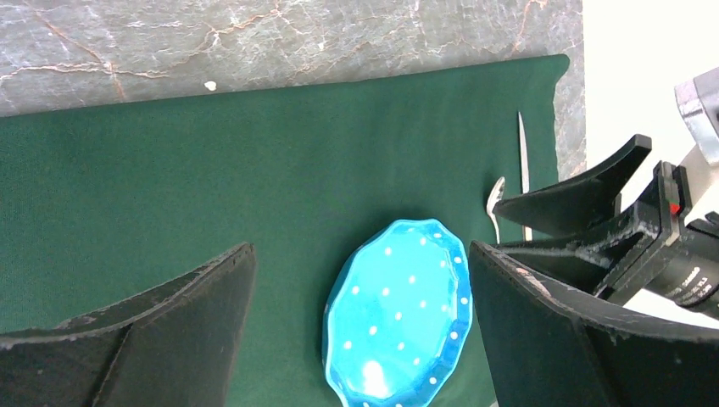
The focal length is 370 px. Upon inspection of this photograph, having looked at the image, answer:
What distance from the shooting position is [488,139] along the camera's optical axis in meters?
0.450

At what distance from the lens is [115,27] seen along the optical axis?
0.209 metres

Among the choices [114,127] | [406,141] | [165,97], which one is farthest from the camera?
[406,141]

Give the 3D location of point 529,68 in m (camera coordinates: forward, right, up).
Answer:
(0.499, 0.225, 0.187)

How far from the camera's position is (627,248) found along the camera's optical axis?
20.3cm

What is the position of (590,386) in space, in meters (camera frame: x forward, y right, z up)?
(0.069, 0.043, -0.035)

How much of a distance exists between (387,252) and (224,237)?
5.93 inches

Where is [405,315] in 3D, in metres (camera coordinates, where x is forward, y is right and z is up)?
(0.367, 0.040, -0.111)

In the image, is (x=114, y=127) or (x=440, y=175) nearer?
(x=114, y=127)

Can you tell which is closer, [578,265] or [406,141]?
[578,265]

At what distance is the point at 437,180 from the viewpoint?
39.3 centimetres

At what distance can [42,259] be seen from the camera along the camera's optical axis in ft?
0.636

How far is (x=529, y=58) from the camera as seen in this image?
0.498m

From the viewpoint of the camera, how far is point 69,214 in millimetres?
199

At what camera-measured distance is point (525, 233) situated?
51.9 centimetres

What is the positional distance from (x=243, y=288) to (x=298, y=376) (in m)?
0.200

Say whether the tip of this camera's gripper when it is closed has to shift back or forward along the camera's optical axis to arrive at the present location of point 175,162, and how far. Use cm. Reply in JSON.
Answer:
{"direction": "forward", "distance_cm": 8.1}

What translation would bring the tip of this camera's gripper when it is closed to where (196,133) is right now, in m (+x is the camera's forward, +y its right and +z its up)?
(0.086, -0.107, 0.064)

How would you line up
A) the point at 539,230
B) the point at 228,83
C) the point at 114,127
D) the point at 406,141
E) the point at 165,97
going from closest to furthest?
the point at 114,127 → the point at 165,97 → the point at 228,83 → the point at 539,230 → the point at 406,141

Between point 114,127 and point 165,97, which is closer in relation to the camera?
point 114,127

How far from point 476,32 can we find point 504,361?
0.413 metres

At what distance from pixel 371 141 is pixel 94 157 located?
20.5 centimetres

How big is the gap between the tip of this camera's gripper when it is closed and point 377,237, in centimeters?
16.7

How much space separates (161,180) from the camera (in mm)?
226

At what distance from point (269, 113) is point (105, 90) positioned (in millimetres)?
97

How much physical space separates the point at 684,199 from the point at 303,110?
0.824 ft

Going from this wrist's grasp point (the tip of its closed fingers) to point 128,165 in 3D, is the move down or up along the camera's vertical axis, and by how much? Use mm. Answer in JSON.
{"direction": "up", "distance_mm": 42}
